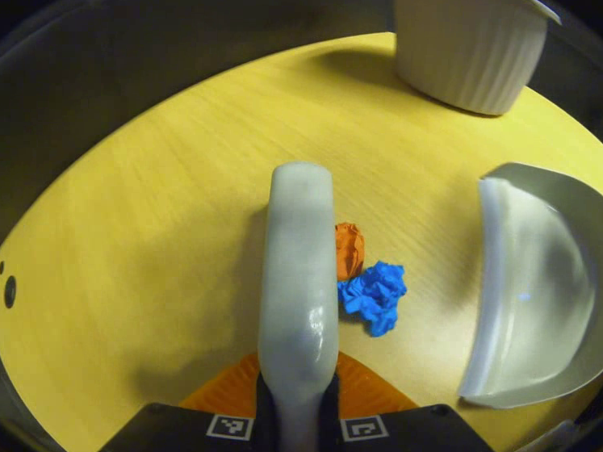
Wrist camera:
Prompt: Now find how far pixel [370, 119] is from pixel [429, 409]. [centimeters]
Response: 26.9 centimetres.

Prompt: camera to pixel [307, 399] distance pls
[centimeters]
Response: 9.0 centimetres.

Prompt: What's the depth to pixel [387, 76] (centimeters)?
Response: 29.3 centimetres.

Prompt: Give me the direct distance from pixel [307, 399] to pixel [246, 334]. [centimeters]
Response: 7.1 centimetres.

